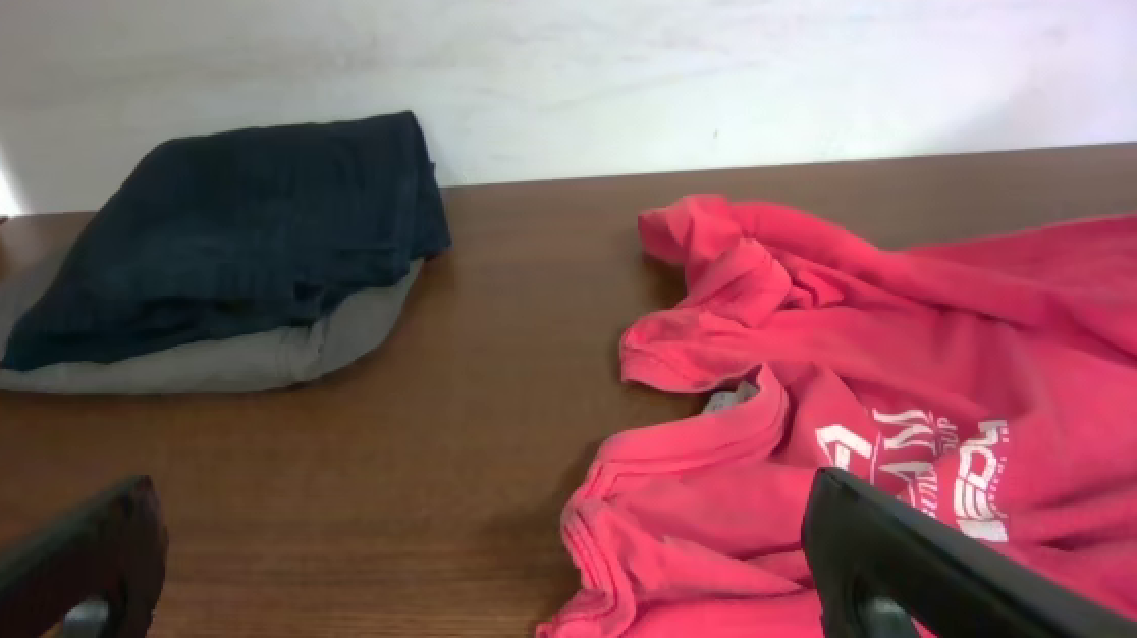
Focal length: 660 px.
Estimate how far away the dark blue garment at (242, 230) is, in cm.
47.0
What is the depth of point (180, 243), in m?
0.443
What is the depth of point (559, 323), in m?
0.422
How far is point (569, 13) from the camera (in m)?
0.551
